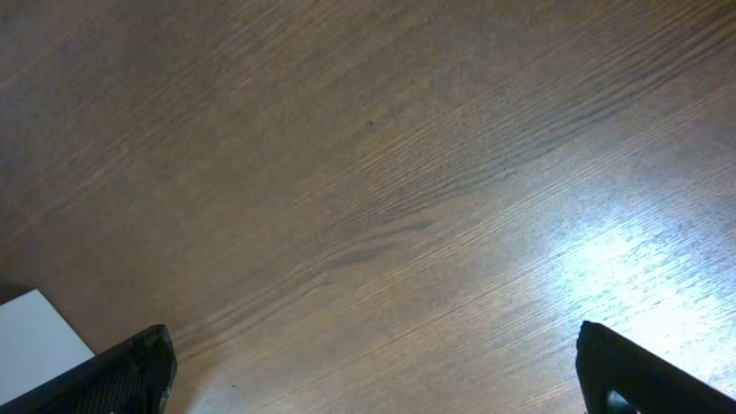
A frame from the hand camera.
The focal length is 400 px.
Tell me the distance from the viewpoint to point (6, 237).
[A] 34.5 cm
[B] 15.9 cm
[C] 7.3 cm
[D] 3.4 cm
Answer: [A]
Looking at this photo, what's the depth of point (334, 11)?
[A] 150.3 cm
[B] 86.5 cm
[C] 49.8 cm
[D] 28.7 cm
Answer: [D]
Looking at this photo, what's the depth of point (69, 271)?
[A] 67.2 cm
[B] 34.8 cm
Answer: [B]
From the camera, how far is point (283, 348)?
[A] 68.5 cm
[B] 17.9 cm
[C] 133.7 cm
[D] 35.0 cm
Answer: [D]
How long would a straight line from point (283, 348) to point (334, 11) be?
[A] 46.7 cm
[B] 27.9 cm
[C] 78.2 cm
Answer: [B]
